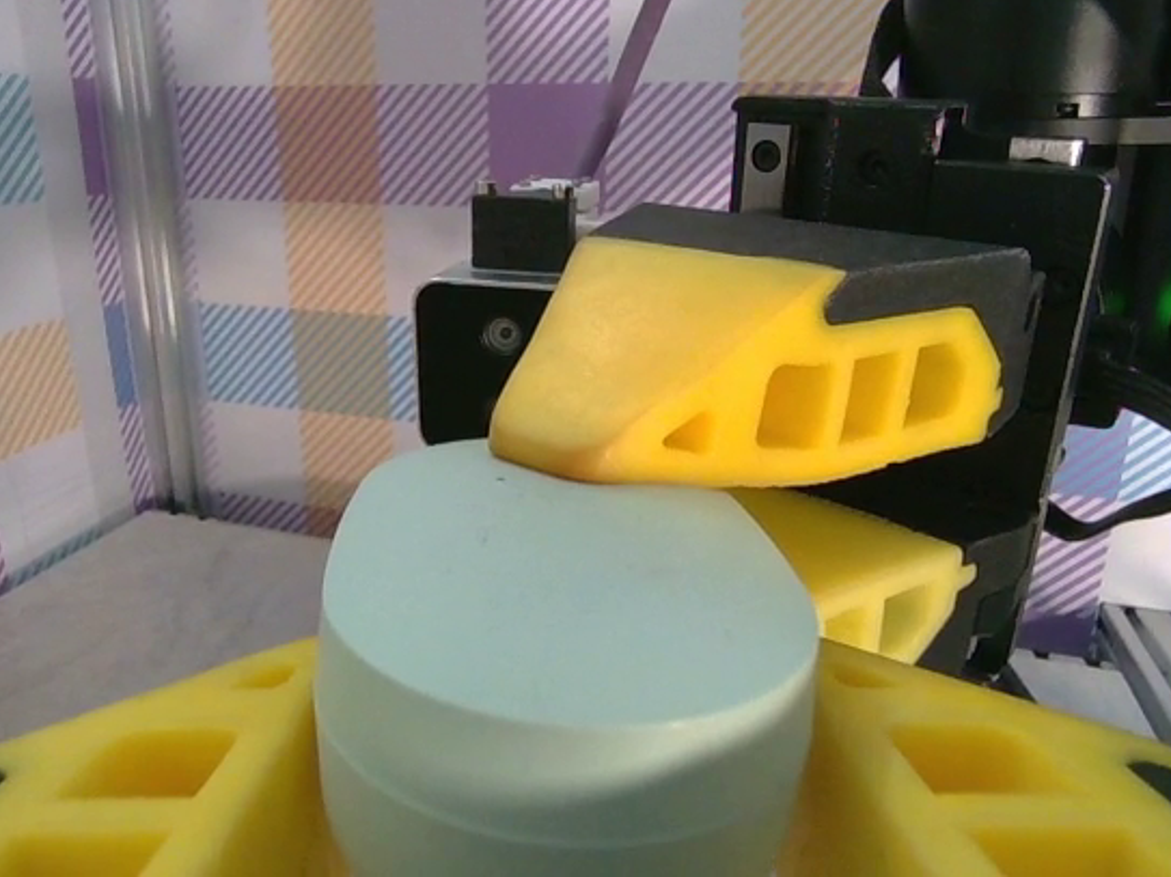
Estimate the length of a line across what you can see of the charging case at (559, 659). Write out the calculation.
Real span ~ 3.8 cm
Edge pixels: (320, 659), (816, 659)
Apparent span = 816 - 320 = 496 px
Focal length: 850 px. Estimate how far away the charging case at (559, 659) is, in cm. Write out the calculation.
Distance from the camera = focal length * real span / apparent span = 850 * 3.8 / 496 = 6.5 cm
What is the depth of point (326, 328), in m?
0.694
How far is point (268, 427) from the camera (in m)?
0.735
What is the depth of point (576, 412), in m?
0.087
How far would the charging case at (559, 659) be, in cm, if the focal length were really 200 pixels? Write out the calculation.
Distance from the camera = focal length * real span / apparent span = 200 * 3.8 / 496 = 1.5 cm
